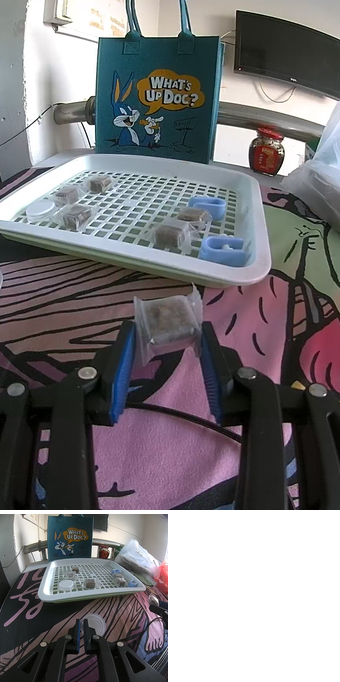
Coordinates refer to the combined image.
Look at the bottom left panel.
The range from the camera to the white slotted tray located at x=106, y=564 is 36 cm.
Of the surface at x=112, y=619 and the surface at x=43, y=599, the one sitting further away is the surface at x=112, y=619.
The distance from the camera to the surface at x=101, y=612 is 17 cm.
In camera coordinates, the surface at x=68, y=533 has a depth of 32 cm.
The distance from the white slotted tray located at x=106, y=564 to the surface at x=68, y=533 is 27 cm.
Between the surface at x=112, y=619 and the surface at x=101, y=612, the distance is 3 cm.
